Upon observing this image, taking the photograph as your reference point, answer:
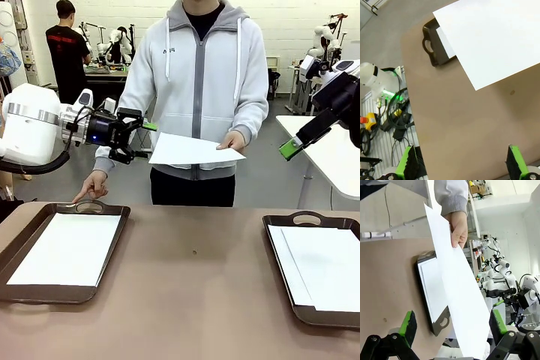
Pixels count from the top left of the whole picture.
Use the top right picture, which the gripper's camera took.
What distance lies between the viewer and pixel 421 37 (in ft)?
2.543

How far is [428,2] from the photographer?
8.241ft

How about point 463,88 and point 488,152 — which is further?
point 463,88

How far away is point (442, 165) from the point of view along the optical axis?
48.8 cm

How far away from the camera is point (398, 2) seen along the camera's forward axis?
3.122 m

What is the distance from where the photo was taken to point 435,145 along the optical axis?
20.72 inches

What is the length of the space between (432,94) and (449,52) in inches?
7.02

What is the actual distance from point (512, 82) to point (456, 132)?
232 mm

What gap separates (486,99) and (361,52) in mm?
3395

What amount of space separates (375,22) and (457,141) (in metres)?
3.734

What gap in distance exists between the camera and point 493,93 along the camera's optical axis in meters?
0.496

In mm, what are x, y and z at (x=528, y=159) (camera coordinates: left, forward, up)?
(-204, 377, -181)

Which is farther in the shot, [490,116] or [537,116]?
[490,116]

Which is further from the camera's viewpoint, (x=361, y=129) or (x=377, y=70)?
(x=361, y=129)

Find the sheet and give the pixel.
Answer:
(520, 26)

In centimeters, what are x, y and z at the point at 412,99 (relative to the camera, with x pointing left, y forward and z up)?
(15.2, 65.2, -3.7)

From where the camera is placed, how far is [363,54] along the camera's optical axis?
2999 mm

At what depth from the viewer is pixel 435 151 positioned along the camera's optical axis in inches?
20.37
